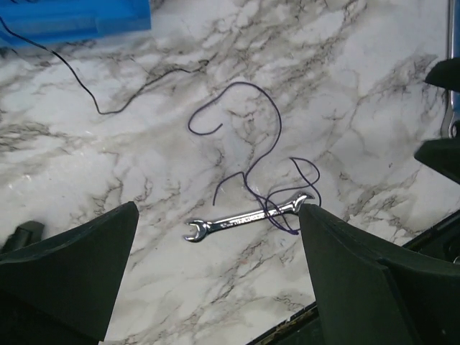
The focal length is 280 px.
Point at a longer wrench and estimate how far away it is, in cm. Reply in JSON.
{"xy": [205, 228], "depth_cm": 29.3}
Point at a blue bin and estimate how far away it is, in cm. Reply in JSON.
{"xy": [45, 21], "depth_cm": 20.0}
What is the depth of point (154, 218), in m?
0.281
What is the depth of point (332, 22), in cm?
31.6
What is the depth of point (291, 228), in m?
0.321
